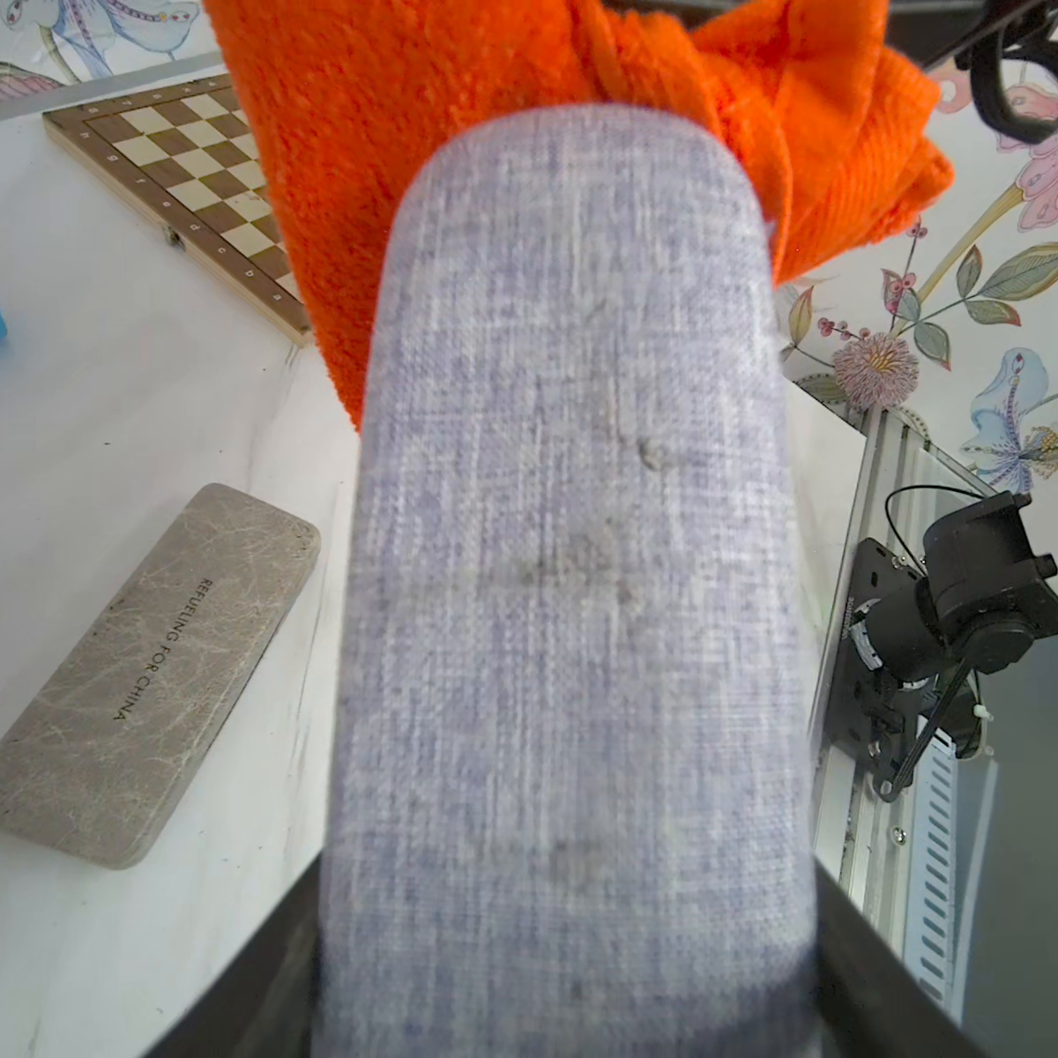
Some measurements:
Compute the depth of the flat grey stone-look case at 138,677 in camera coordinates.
26.0 centimetres
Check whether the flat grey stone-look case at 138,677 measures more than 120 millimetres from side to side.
no
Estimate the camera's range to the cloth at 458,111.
8.9 centimetres
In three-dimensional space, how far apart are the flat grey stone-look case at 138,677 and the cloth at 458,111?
27.1 centimetres
